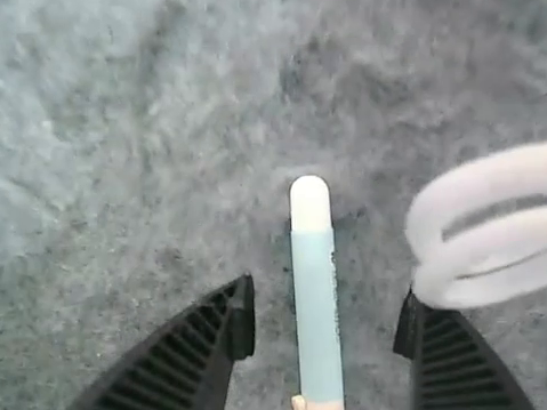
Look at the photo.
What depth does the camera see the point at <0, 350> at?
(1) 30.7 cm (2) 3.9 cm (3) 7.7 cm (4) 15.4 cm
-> (4) 15.4 cm
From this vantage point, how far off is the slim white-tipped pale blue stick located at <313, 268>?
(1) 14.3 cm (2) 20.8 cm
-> (1) 14.3 cm
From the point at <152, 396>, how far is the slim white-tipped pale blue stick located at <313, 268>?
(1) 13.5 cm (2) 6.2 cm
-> (2) 6.2 cm
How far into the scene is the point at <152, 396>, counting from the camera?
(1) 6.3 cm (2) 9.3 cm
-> (2) 9.3 cm
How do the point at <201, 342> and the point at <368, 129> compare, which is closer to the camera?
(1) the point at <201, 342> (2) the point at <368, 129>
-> (1) the point at <201, 342>
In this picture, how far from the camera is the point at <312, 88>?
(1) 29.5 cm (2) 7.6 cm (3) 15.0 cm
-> (3) 15.0 cm
